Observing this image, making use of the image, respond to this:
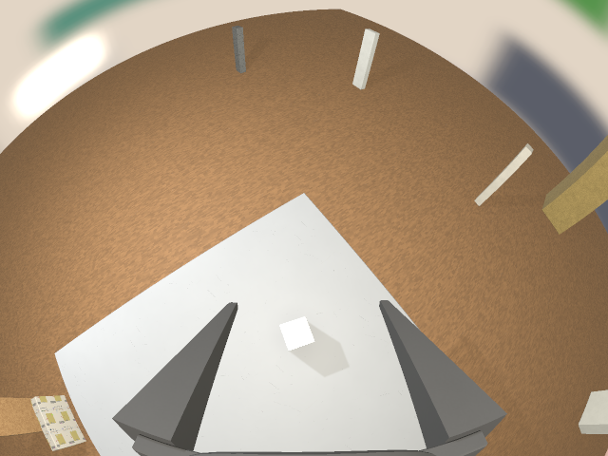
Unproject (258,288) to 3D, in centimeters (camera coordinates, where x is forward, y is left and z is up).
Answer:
(44.9, 8.5, -11.4)

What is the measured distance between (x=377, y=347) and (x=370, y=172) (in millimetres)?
1408

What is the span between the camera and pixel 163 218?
1.37 metres

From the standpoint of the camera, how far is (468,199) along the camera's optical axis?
1.62 metres

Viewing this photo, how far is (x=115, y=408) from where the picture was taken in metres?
0.30

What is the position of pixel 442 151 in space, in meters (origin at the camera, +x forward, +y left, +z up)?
(1.839, -1.202, 0.665)

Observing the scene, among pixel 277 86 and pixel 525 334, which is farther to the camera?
pixel 277 86

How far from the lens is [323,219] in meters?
0.53

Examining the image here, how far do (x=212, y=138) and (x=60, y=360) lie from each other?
5.607 feet

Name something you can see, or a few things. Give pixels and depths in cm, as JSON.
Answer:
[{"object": "block", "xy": [296, 333], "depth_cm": 37.4}]

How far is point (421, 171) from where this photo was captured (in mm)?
1694

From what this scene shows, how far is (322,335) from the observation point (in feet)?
1.37

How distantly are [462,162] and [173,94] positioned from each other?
2821mm

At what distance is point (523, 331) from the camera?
1.15 metres

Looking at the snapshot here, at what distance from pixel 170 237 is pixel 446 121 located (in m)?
2.67

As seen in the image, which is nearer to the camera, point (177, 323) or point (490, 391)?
point (177, 323)

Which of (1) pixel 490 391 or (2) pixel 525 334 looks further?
(2) pixel 525 334

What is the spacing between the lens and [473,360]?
108.0cm
